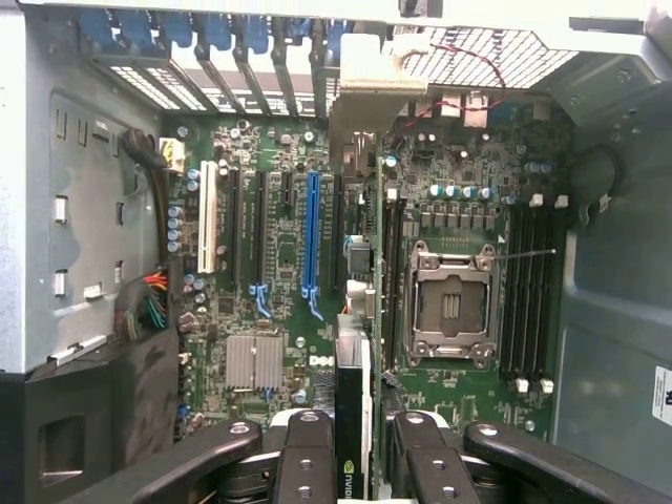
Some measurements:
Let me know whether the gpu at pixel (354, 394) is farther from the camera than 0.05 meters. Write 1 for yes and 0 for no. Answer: 1
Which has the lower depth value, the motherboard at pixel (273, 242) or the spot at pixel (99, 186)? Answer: the spot at pixel (99, 186)
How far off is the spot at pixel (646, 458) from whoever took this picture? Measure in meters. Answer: 0.243 meters
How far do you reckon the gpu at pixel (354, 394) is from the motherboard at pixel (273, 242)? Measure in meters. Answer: 0.224 meters
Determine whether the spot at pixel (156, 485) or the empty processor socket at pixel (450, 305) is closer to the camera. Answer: the spot at pixel (156, 485)
